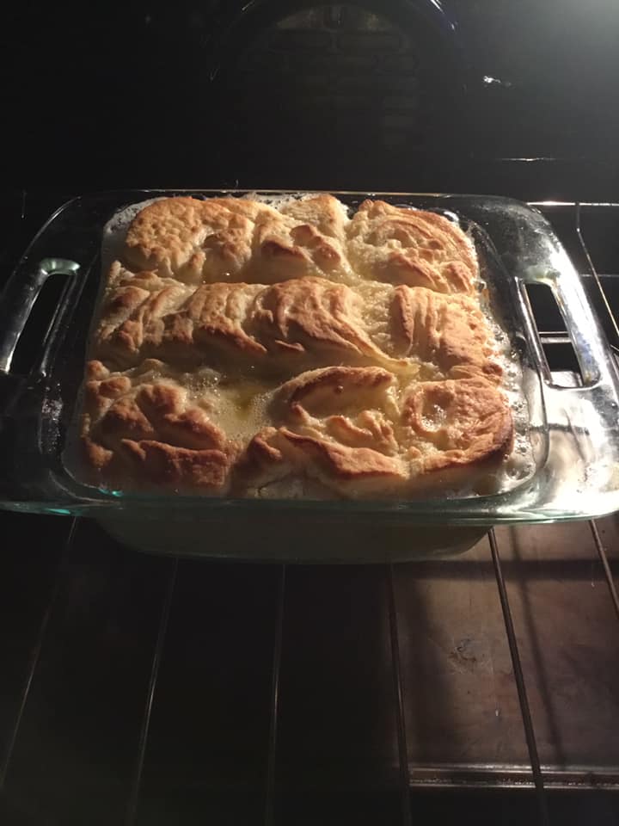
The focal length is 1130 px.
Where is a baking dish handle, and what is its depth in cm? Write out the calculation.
Location: (574, 316)
Opposite edges: (554, 250), (598, 379)
Size in pixels = sqrt((598 - 554)**2 + (379 - 250)**2) = 136 px
Actual size ~ 6.5 cm
Depth = focal length * actual size / size in pixels = 1130 * 6.5 / 136 = 54.0 cm
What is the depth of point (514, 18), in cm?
58.0
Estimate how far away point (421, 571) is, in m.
0.551
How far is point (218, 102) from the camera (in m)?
0.616
